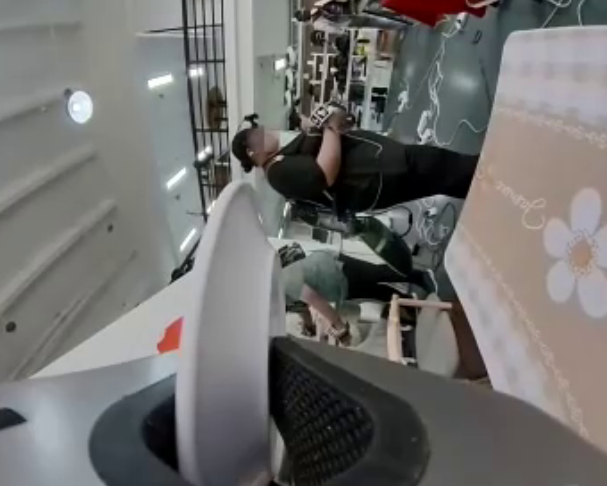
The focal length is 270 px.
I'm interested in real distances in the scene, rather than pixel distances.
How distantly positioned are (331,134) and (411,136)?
2.199m

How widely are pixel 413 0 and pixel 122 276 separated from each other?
817.3cm

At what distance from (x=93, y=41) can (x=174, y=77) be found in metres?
2.267

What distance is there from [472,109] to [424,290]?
1.405 meters

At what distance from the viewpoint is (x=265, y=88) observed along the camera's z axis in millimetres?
4620

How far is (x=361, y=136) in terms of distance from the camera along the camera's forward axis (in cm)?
121.1

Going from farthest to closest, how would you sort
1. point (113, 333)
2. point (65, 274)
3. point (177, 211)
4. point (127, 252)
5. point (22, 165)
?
point (177, 211) > point (127, 252) > point (65, 274) > point (22, 165) > point (113, 333)

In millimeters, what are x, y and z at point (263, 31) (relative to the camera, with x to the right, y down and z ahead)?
(-623, -3705, 3868)

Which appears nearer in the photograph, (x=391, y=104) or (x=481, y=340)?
(x=481, y=340)

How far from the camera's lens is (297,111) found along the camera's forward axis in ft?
14.210

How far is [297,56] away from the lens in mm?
3824

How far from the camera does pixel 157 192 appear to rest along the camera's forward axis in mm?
5888

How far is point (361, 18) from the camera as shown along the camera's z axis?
2.861 metres

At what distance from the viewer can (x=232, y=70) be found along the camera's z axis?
149.21 inches

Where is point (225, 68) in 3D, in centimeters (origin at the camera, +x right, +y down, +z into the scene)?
(-123.8, -287.1, 378.5)

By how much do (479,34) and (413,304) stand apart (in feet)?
5.928

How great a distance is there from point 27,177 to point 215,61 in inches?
162.91

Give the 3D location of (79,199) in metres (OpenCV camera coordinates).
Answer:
(-4.799, -0.832, 4.612)

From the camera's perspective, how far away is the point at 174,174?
6.666 meters

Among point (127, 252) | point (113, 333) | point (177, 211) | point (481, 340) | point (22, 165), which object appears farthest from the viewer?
point (177, 211)

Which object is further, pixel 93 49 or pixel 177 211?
pixel 177 211

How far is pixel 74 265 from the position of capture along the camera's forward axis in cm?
463.1
